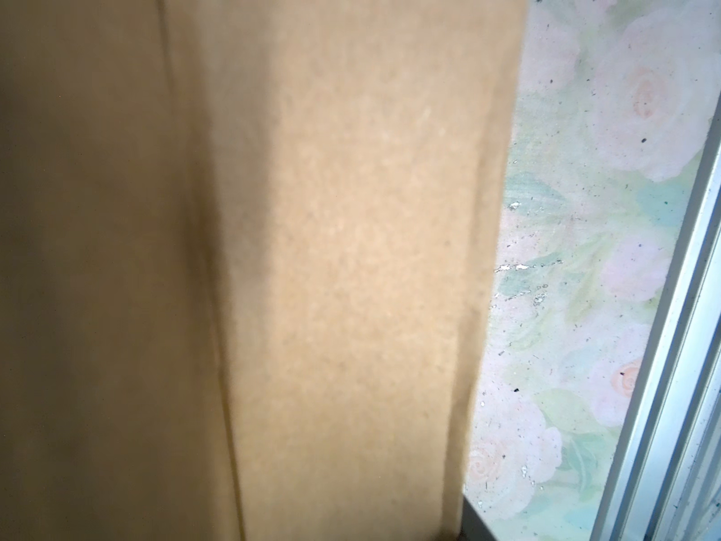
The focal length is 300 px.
Quick one: depth of the surface at (x=575, y=130)? Reply in plain English.

Maybe 21.6 cm.

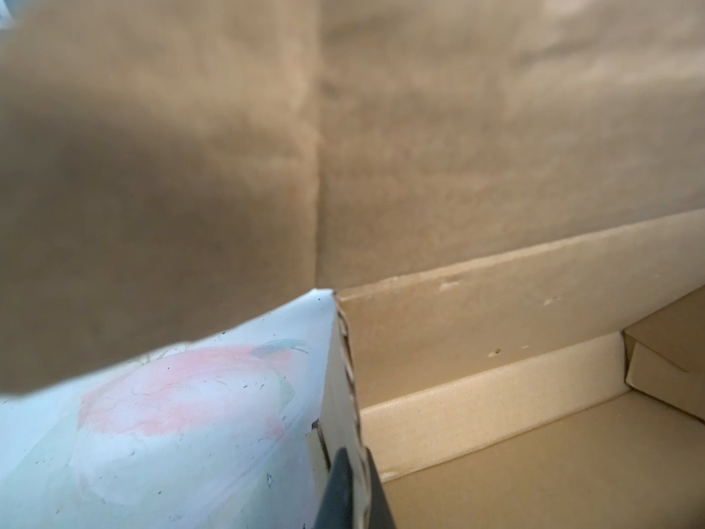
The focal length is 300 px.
Quick one: depth of the surface at (x=71, y=463)? Reply in plain English.

Maybe 19.5 cm.

